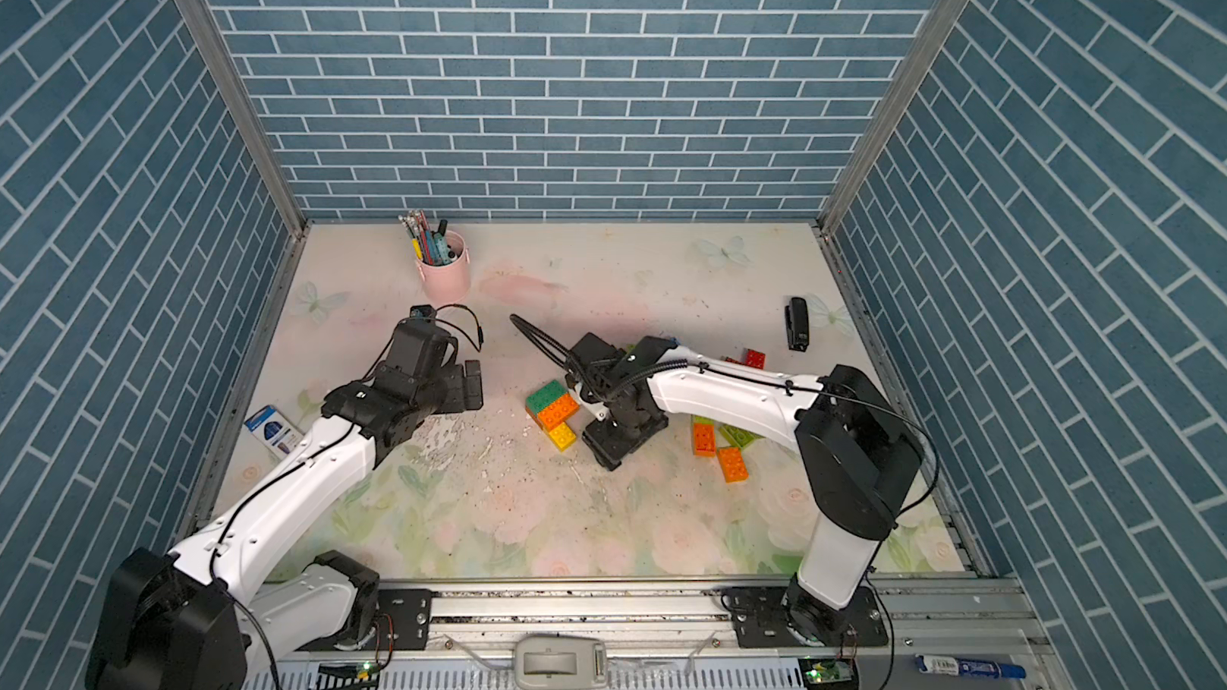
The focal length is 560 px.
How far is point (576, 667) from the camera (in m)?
0.695
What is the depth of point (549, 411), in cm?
91.3
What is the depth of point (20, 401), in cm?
60.3
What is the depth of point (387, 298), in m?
1.118
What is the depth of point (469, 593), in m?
0.784
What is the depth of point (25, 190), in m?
0.605
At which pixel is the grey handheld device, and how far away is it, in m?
(542, 664), 0.699 m
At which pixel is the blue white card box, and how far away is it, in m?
(257, 419), 0.923 m
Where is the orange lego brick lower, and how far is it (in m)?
(704, 439), 0.908 m
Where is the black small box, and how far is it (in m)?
(794, 316), 1.044 m
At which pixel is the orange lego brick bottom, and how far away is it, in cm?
(734, 467), 87.3 cm
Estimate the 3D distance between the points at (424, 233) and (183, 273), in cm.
38.0
